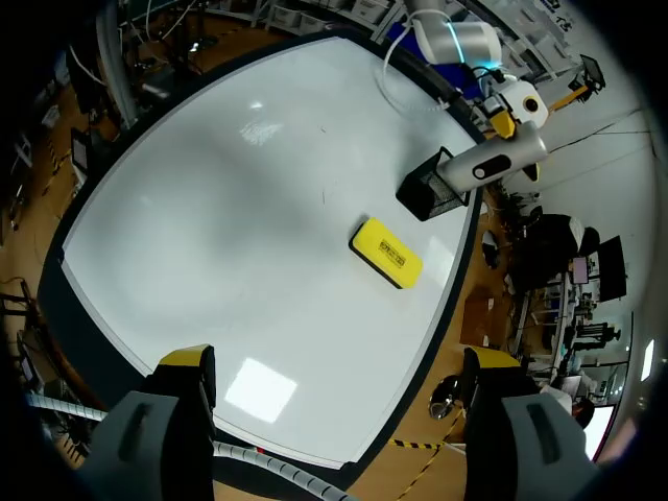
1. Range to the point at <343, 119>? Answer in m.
0.347 m
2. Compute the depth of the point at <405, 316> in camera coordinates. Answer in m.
0.317 m
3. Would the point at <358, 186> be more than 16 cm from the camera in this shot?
yes
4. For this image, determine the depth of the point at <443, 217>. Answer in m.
0.391 m
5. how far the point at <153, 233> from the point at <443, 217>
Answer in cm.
47.7 cm
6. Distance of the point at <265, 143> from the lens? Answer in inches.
11.2 in
